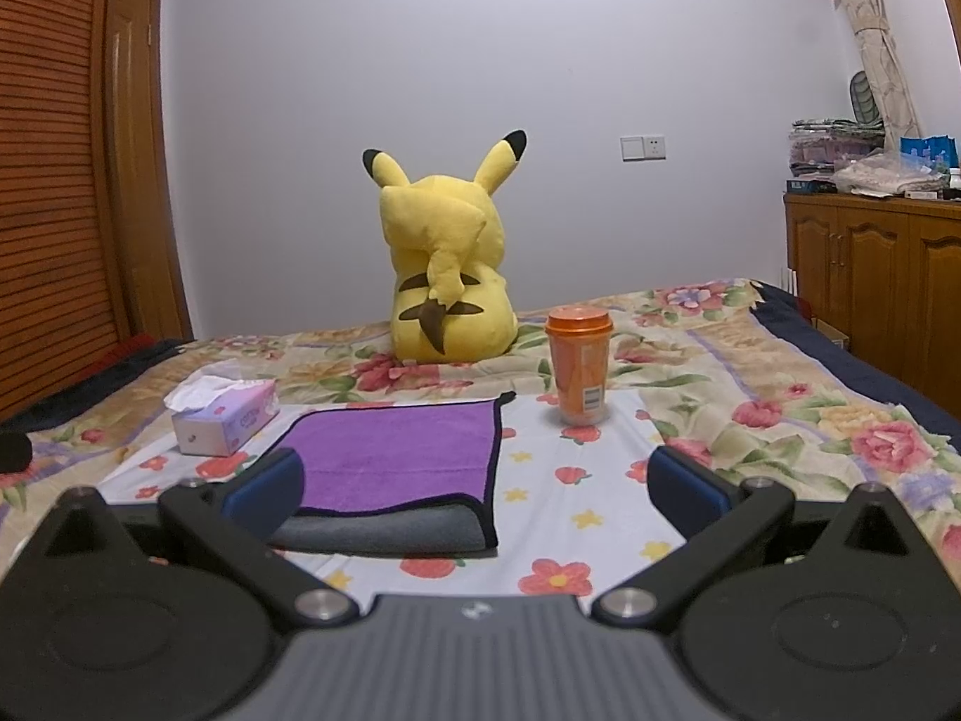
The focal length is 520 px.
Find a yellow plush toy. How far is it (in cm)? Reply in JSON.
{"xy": [442, 228], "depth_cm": 89.9}
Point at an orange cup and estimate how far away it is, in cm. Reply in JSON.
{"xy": [579, 333], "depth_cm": 58.9}
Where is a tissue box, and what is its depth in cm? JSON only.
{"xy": [235, 415], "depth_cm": 62.8}
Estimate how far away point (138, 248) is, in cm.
174.5
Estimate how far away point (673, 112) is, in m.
1.76
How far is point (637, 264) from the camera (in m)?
1.92
